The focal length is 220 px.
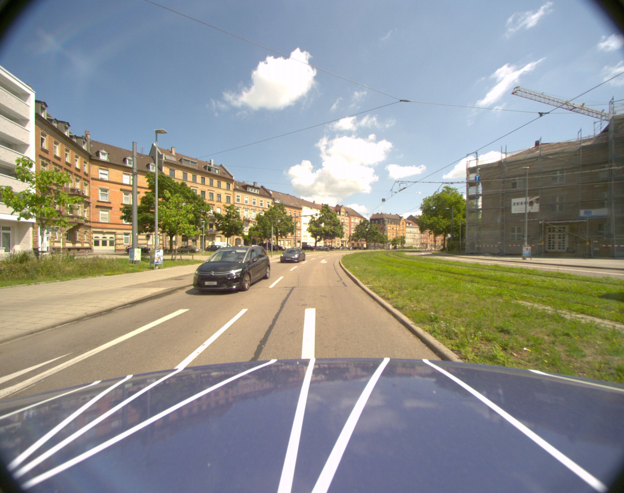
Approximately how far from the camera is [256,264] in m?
8.65

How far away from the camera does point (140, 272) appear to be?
1238 cm

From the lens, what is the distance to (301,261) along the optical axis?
23320 millimetres

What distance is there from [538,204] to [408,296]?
3253 centimetres

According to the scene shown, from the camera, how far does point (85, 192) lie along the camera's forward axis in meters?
32.0

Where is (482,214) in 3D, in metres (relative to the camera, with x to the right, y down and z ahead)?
(23.26, -4.69, 30.09)

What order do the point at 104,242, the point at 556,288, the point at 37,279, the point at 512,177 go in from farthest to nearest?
the point at 104,242
the point at 512,177
the point at 37,279
the point at 556,288

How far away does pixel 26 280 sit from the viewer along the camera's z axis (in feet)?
28.7

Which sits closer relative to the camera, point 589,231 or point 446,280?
point 446,280

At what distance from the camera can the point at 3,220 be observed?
22.3 m

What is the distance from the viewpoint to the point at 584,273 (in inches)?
489

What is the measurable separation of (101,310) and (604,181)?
41.9m

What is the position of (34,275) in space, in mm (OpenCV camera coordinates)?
(-11496, 1092, 9033)

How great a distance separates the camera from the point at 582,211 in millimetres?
24423

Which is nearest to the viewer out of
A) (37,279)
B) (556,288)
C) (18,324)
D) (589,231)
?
(18,324)

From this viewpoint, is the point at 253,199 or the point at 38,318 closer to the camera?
the point at 38,318

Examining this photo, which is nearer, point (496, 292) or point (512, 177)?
point (496, 292)

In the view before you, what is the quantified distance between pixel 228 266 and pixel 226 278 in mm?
757

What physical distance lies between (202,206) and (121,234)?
65.5 feet

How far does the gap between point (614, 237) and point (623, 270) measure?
19.5 meters

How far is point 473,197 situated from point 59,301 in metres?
41.2

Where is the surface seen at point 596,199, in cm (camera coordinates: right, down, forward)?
(3080, -540, 2383)

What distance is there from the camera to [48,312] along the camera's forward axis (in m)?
5.45
